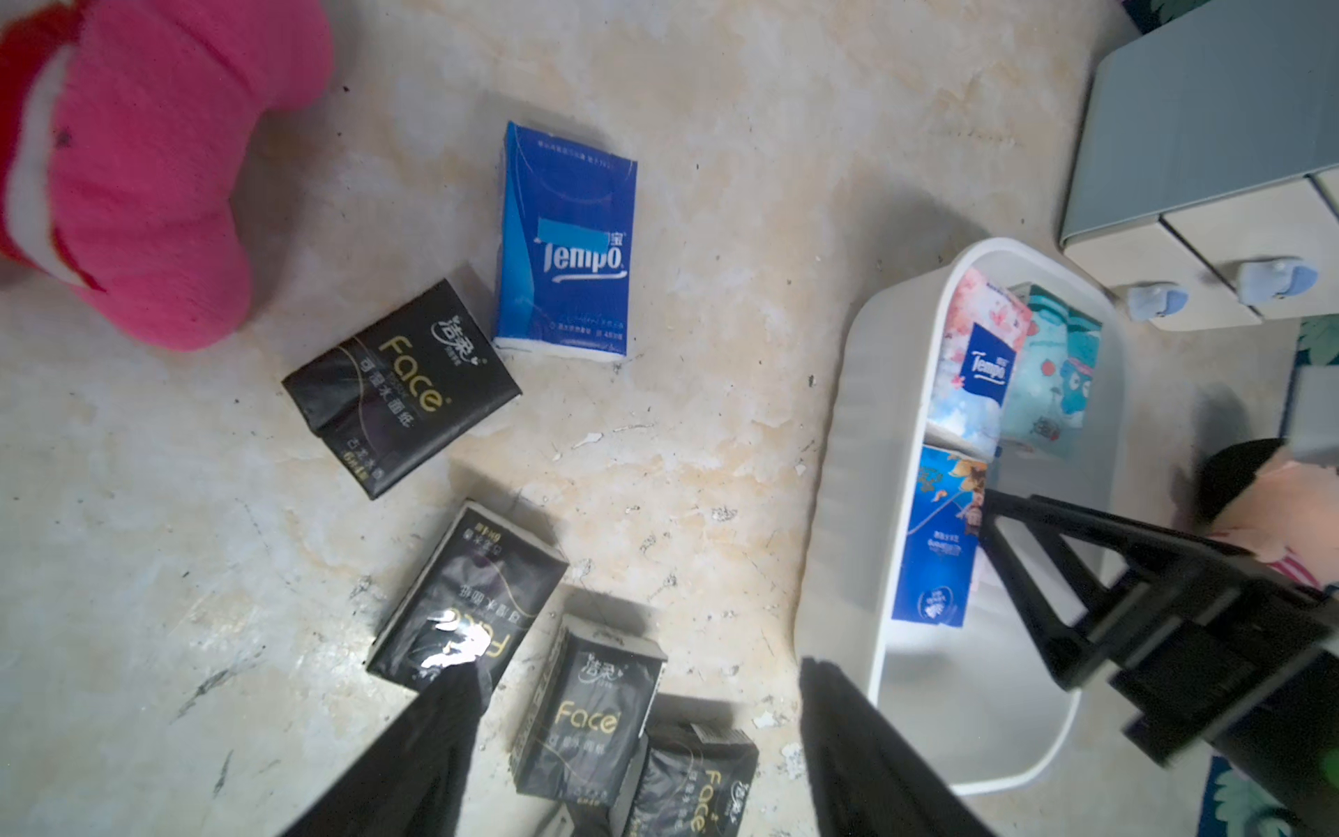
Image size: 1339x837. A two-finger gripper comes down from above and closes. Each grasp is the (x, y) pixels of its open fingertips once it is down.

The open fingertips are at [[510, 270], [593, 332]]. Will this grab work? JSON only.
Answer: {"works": false, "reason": "too_narrow"}

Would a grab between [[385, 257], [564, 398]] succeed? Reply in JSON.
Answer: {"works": true}

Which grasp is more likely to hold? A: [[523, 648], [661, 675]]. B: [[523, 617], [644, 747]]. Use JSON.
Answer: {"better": "A", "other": "blocked"}

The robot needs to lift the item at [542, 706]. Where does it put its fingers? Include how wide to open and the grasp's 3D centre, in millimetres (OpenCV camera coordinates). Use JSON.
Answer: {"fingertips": [[506, 633], [676, 676]], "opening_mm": 85, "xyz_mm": [-23, 99, 209]}

